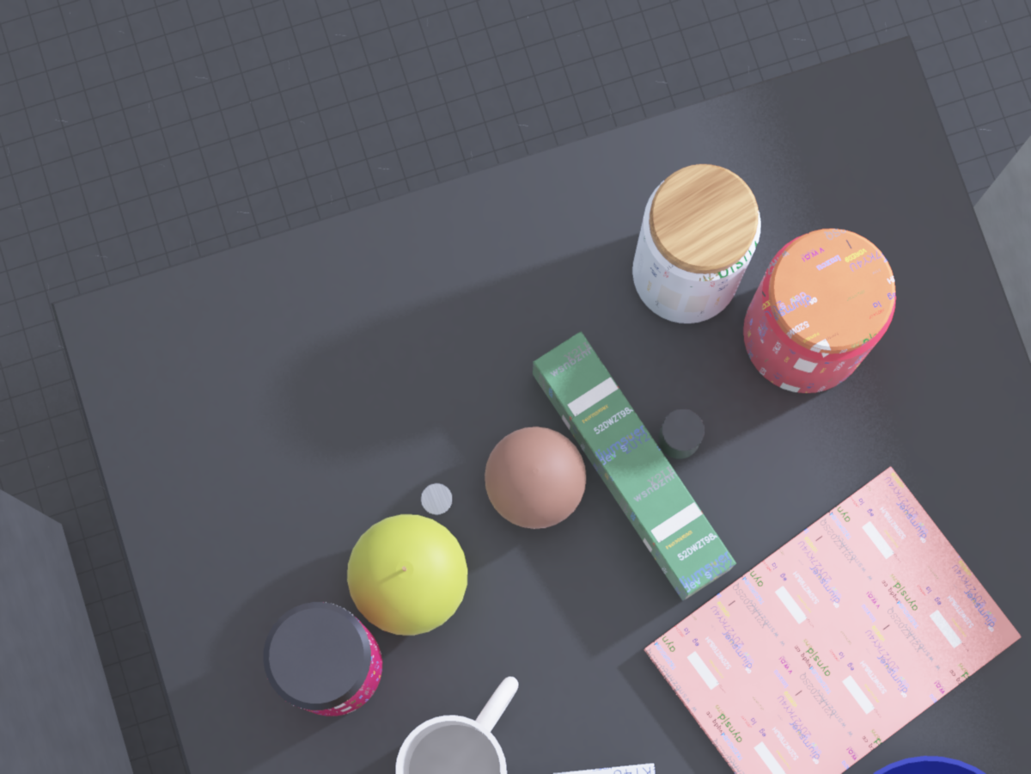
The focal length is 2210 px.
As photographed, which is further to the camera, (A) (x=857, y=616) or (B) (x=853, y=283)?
(A) (x=857, y=616)

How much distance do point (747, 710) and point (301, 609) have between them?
12.12 inches

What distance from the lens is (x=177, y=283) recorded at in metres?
1.515

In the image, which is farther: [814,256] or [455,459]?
[455,459]

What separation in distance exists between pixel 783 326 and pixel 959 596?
237 millimetres

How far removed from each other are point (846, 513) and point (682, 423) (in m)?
0.126

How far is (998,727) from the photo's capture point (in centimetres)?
146.2

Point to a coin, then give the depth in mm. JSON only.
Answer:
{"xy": [436, 499], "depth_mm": 1486}

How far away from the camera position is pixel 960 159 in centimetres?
248.0

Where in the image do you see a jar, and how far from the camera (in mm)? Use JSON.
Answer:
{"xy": [695, 242], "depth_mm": 1361}

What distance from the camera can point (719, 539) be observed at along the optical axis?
143.6 cm

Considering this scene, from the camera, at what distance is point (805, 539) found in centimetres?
146.9

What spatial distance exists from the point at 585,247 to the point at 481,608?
0.257m

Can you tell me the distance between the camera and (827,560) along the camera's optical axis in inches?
57.76

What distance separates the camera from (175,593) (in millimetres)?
1477

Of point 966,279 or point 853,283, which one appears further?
point 966,279

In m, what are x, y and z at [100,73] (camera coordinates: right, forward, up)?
(-0.468, 2.498, 0.353)

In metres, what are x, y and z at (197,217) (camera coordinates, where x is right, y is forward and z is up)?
(-0.355, 2.469, 0.189)

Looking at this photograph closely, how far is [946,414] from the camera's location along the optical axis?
1.498 meters
